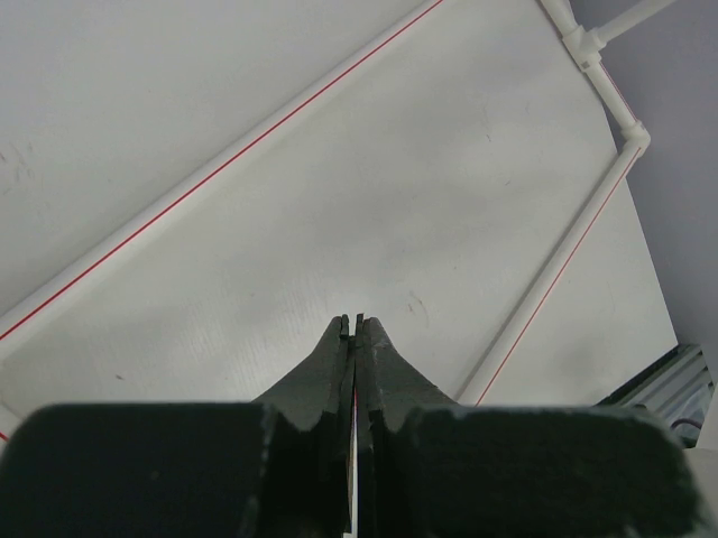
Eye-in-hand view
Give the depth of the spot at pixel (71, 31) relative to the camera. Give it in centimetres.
38.3 centimetres

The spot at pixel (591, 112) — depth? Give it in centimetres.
71.1 centimetres

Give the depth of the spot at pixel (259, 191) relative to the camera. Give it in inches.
17.3 inches

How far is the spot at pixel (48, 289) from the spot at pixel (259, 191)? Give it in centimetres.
19.9 centimetres

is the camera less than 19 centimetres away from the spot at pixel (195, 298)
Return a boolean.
false

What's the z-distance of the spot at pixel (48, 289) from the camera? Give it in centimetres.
32.9 centimetres

